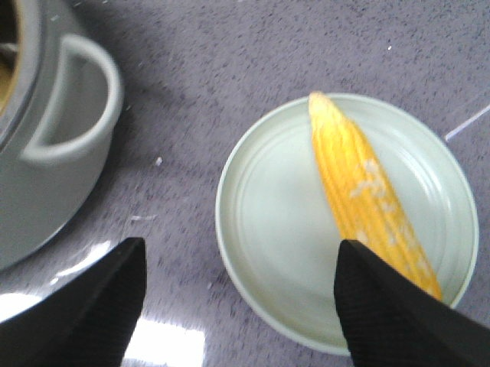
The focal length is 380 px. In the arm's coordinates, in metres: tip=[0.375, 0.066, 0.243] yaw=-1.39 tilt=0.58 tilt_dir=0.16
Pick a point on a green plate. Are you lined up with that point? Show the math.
Green plate: at (276, 229)
Spot straight below the gripper: (236, 260)
Error right in the image ~ 0.032 m
Error up in the image ~ 0.024 m
Image right, in the arm's axes = (cos(yaw), sin(yaw)) = (cos(-1.39), sin(-1.39)) = (0.180, -0.984)
Image up, in the arm's axes = (-sin(yaw), cos(yaw)) = (0.984, 0.180)
Move = error right * image right + error up * image up = 0.032 * (0.180, -0.984) + 0.024 * (0.984, 0.180) = (0.029, -0.027) m
New position = tip + move = (0.375, 0.066) + (0.029, -0.027) = (0.404, 0.039) m
Length of the move = sqrt(0.029**2 + (-0.027)**2) = 0.040 m
Lined up (within 0.02 m)? 0.040 >= 0.02, so no
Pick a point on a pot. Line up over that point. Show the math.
Pot: at (60, 112)
Spot straight below the gripper: (236, 260)
Error right in the image ~ -0.095 m
Error up in the image ~ 0.075 m
Image right, in the arm's axes = (cos(yaw), sin(yaw)) = (cos(-1.39), sin(-1.39)) = (0.180, -0.984)
Image up, in the arm's axes = (-sin(yaw), cos(yaw)) = (0.984, 0.180)
Move = error right * image right + error up * image up = -0.095 * (0.180, -0.984) + 0.075 * (0.984, 0.180) = (0.057, 0.107) m
New position = tip + move = (0.375, 0.066) + (0.057, 0.107) = (0.432, 0.173) m
Length of the move = sqrt(0.057**2 + 0.107**2) = 0.121 m
Lined up already (within 0.02 m)? 0.121 >= 0.02, so no
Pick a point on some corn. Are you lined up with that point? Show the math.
Corn: at (370, 215)
Spot straight below the gripper: (236, 260)
Error right in the image ~ 0.089 m
Error up in the image ~ 0.031 m
Image right, in the arm's axes = (cos(yaw), sin(yaw)) = (cos(-1.39), sin(-1.39)) = (0.180, -0.984)
Image up, in the arm's axes = (-sin(yaw), cos(yaw)) = (0.984, 0.180)
Move = error right * image right + error up * image up = 0.089 * (0.180, -0.984) + 0.031 * (0.984, 0.180) = (0.047, -0.082) m
New position = tip + move = (0.375, 0.066) + (0.047, -0.082) = (0.422, -0.016) m
Length of the move = sqrt(0.047**2 + (-0.082)**2) = 0.095 m
Lined up (within 0.02 m)? 0.095 >= 0.02, so no
